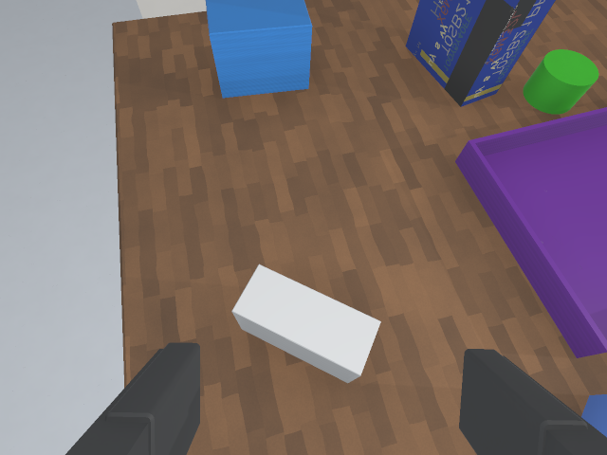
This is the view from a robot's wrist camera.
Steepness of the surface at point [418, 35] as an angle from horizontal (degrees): 90
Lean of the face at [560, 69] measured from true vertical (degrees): 90
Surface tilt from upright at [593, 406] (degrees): 0
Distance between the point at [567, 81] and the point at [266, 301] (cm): 27
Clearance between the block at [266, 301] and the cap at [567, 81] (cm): 23
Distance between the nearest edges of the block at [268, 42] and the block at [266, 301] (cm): 16
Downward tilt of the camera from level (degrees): 63
